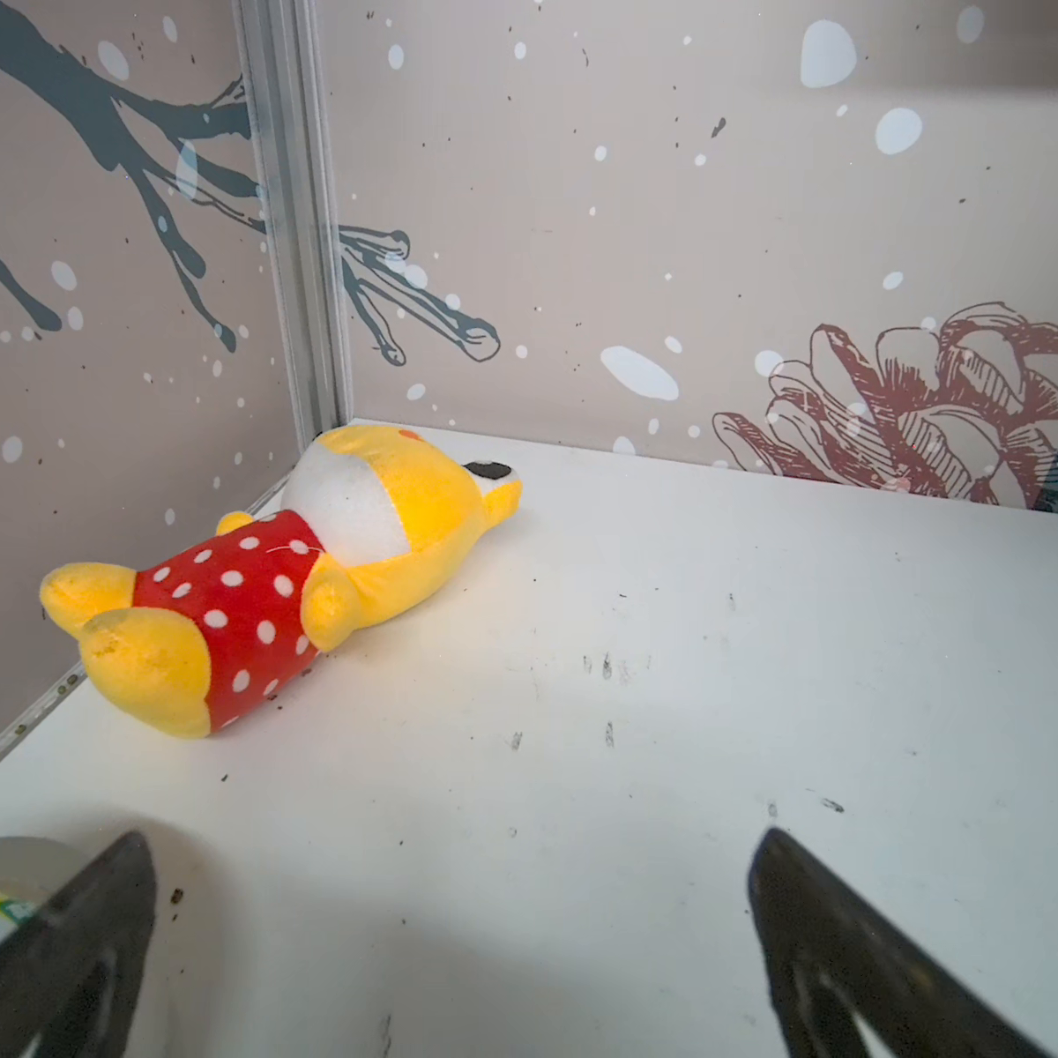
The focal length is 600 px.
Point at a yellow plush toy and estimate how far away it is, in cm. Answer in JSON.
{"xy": [195, 633], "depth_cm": 21.3}
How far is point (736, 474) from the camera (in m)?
0.435
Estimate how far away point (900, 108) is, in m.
0.355
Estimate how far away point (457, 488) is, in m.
0.281
